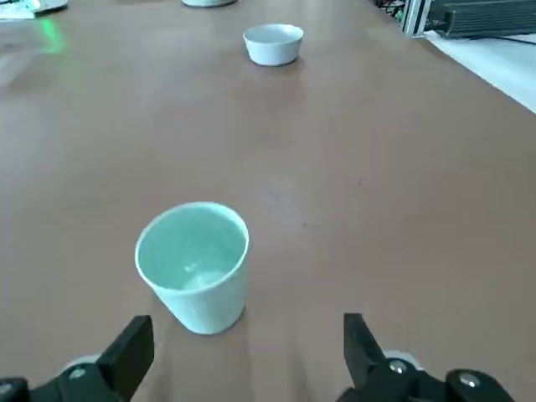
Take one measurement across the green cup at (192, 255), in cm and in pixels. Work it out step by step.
Real span ≈ 9.8 cm
Endpoints: (192, 203), (192, 331)
Span in pixels = 331 - 203 = 128 px
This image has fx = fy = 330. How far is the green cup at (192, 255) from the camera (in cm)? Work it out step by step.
Depth = focal length · real span / span in pixels = 330 · 9.8 / 128 = 25.3 cm
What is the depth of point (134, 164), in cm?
42.3
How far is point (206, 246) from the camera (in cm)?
27.4
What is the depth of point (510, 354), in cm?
23.8
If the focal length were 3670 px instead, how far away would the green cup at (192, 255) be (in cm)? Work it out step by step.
Depth = focal length · real span / span in pixels = 3670 · 9.8 / 128 = 281.0 cm
